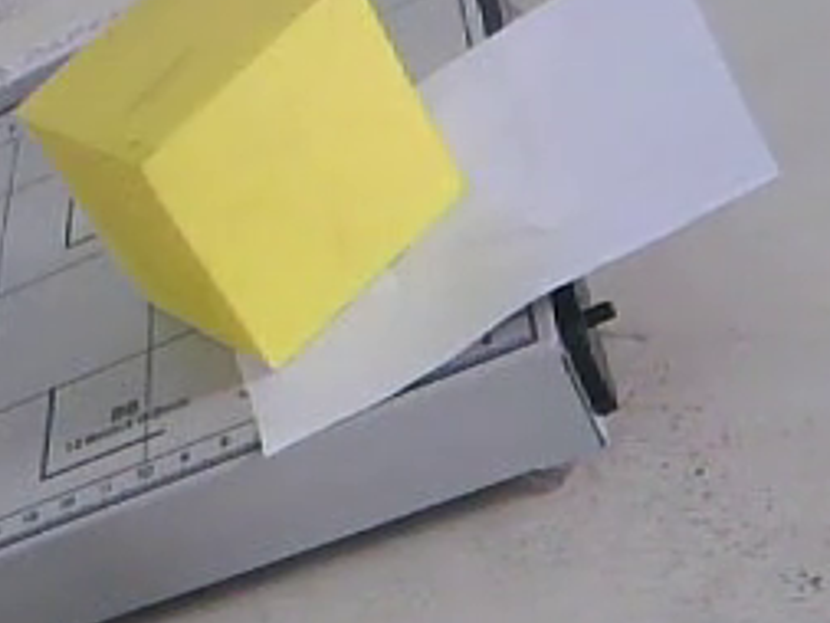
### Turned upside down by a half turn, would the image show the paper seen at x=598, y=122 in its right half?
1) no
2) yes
1) no

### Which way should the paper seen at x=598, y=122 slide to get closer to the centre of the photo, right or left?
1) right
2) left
2) left

